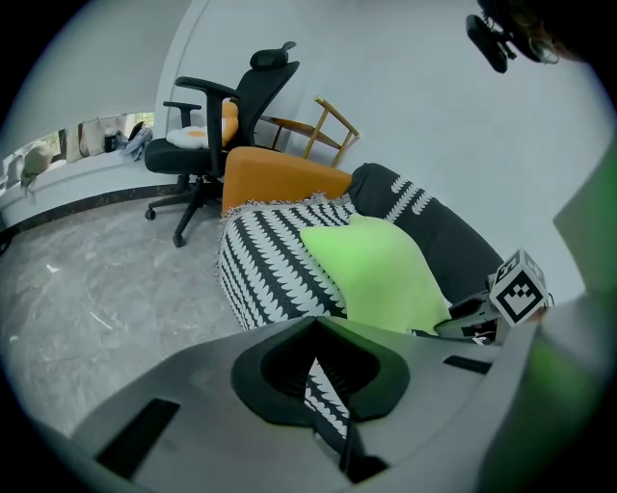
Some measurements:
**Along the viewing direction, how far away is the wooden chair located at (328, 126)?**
776 millimetres, roughly.

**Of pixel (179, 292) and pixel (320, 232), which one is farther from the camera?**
Pixel (179, 292) is further.

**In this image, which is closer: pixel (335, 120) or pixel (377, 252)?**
Pixel (377, 252) is the nearer one.

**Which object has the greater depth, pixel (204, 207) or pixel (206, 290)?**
Pixel (204, 207).

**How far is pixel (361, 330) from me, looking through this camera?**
Estimated at 81 millimetres.

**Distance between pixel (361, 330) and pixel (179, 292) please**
About 696 millimetres.

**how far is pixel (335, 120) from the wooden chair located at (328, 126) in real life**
About 62 millimetres.

